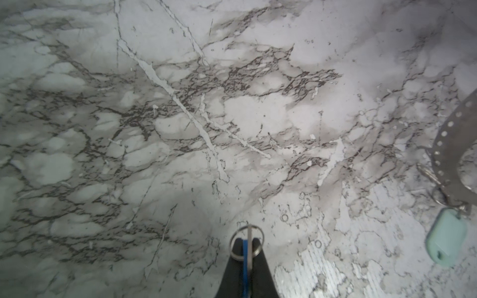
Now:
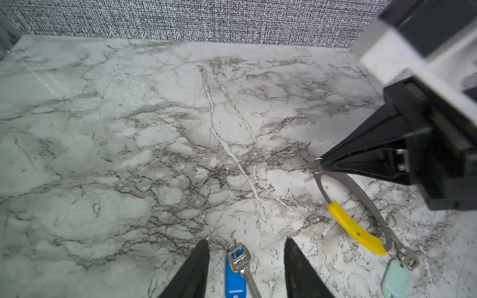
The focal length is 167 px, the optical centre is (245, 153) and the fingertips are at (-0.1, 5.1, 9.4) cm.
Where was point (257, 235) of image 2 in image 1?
[214, 205]
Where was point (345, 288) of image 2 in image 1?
[353, 253]
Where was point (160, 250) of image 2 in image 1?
[42, 263]
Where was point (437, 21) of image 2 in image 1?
out of view
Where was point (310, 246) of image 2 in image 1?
[299, 205]
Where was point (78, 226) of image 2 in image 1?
out of view
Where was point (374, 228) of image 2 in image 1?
[391, 162]
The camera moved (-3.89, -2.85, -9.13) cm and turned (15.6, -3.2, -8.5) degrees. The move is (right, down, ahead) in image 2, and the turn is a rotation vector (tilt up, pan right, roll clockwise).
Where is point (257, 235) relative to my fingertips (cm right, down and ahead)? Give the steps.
In image 1: (214, 205)
Lens distortion: small
With the camera's turn undone = (214, 205) rotated by (-15.6, 3.2, 8.5) degrees = (208, 254)
Parallax in x = 208 - 257 = -49 px
Pixels from centre = 208 - 245 = -37 px
Depth = (focal length * move right - pixels from centre * move ahead) / parallax = (167 * (-3.89) - (-37) * (-9.13)) / (-49) = (-649.63 - 337.81) / (-49) = -987.44 / (-49) = 20.2 cm
Right of the camera ~ 1.4 cm
Down from the camera ~ 9.4 cm
From the fingertips = (right, down, depth) - fingertips = (1.4, 9.4, 20.2) - (-0.1, 5.1, 9.4) = (1.5, 4.3, 10.8) cm
Would the fingertips close on that exact spot? no
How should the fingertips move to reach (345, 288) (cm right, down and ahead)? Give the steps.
In image 1: (353, 253)
Lens distortion: small
With the camera's turn undone = (353, 253) rotated by (-15.6, 3.2, 8.5) degrees = (374, 359)
Parallax in y = 359 - 288 = 71 px
Pixels from centre = 359 - 153 = 206 px
Depth = (focal length * move down - pixels from centre * move ahead) / parallax = (167 * (-2.85) - 206 * (-9.13)) / 71 = (-475.95 - (-1880.78)) / 71 = 1404.83 / 71 = 19.8 cm
Right of the camera ~ 12.0 cm
Down from the camera ~ 15.1 cm
From the fingertips = (right, down, depth) - fingertips = (12.0, 15.1, 19.8) - (-0.1, 5.1, 9.4) = (12.1, 10.0, 10.4) cm
Would the fingertips close on that exact spot? no
